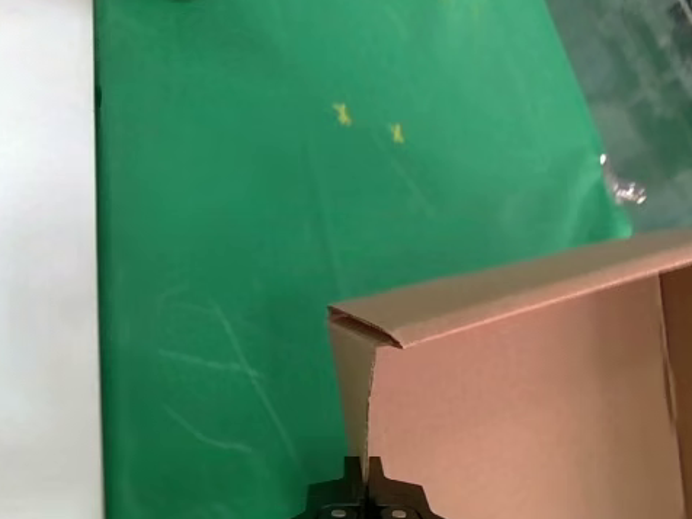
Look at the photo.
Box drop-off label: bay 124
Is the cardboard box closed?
No, it's open.

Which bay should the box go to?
The box should go to bay 124.

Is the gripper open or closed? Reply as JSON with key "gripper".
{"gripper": "closed"}

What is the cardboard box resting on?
The cardboard box is on a green sheet-like surface.

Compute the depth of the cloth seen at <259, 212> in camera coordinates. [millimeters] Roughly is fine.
318 mm

